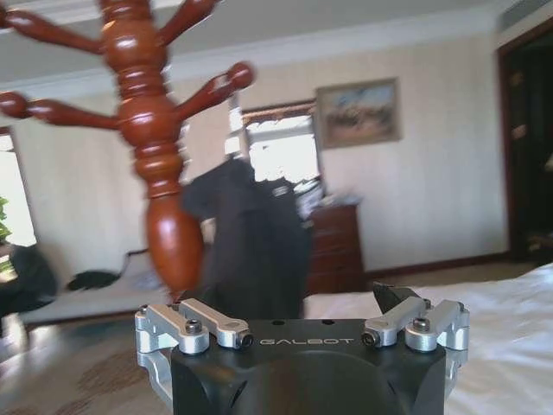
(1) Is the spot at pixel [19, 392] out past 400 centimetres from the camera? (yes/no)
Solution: No.
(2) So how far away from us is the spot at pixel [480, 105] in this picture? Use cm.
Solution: Maybe 338.5 centimetres.
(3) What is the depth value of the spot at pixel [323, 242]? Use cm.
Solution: Depth: 308.7 centimetres.
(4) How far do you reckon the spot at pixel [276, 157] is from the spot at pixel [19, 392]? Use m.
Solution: Straight line: 2.772 metres.
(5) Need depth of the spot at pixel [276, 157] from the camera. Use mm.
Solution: 3439 millimetres or so.
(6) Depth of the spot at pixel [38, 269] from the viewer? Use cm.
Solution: 297.7 centimetres from the camera.
